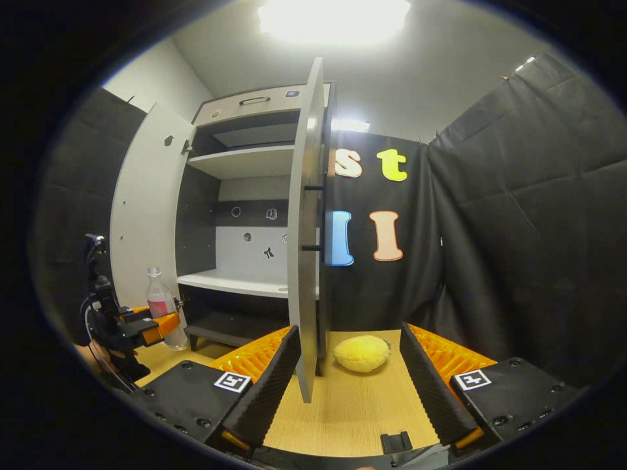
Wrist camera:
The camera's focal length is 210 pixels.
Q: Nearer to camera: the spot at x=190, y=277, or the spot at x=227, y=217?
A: the spot at x=190, y=277
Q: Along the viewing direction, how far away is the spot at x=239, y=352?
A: around 10.7 cm
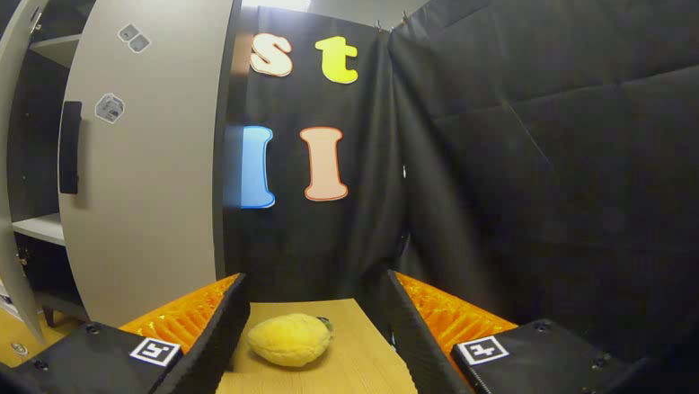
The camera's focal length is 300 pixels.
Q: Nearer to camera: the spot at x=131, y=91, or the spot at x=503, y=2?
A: the spot at x=131, y=91
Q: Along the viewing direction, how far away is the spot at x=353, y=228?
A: around 108.2 cm
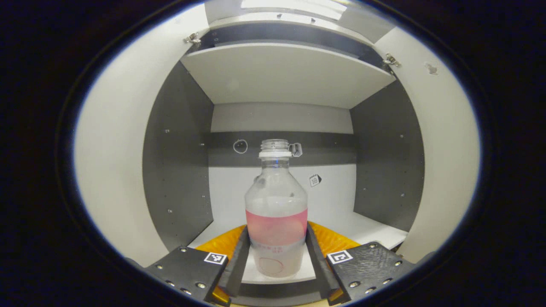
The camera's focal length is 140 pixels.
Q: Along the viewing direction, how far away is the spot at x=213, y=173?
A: around 39.3 cm
